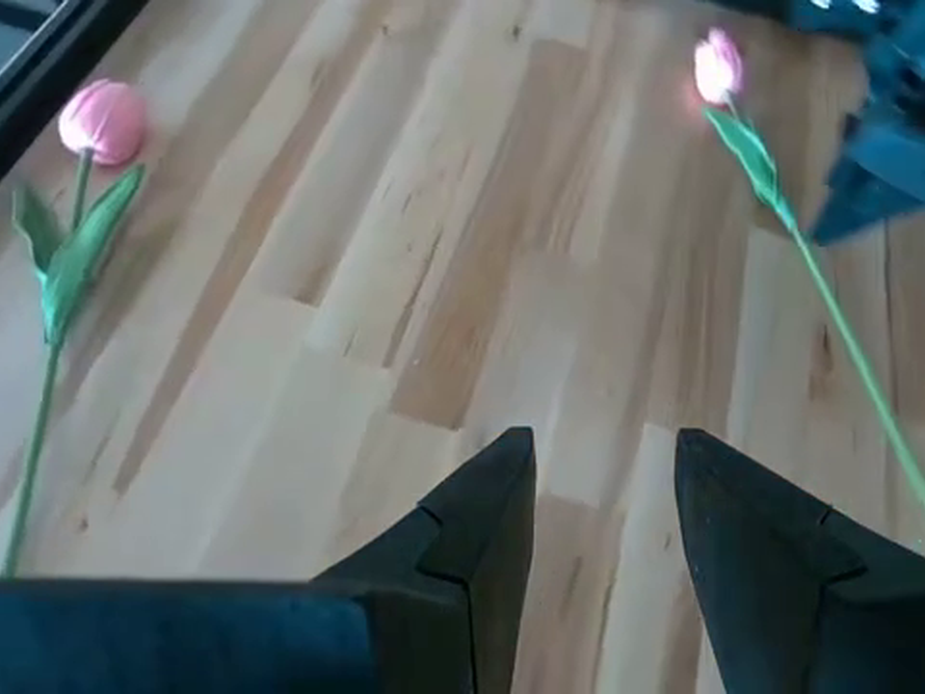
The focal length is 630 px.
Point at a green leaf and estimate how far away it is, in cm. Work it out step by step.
Location: (81, 253)
Opposite edges: (45, 324), (118, 180)
Size in pixels = √((118 - 45)² + (324 - 180)²) = 161 px
Actual size ≈ 8.1 cm
Distance from the camera = focal length · actual size / size in pixels = 630 · 8.1 / 161 = 31.7 cm
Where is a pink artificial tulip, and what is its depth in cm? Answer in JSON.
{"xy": [103, 114], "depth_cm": 32.6}
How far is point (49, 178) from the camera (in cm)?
33.5
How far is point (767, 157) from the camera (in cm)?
38.8
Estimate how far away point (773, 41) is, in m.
0.466
